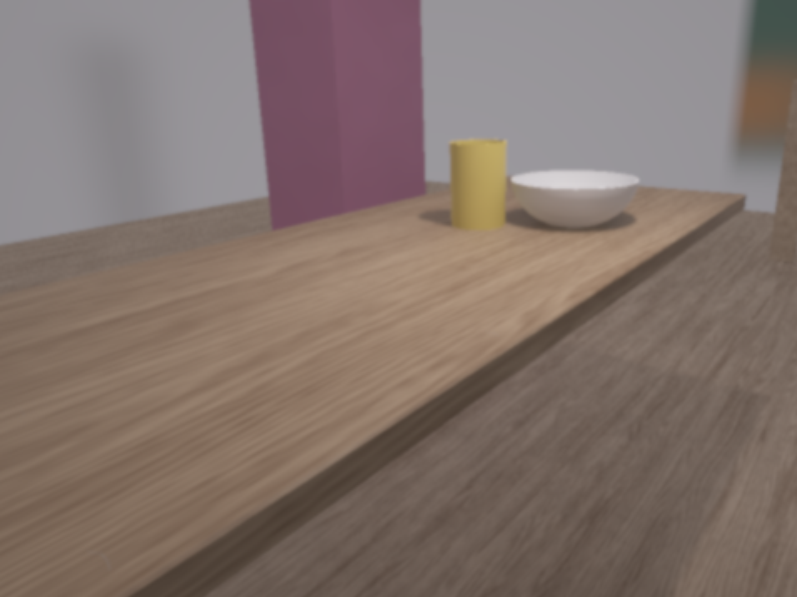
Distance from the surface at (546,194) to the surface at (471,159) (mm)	118
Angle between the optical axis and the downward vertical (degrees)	71
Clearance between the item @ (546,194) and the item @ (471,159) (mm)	10
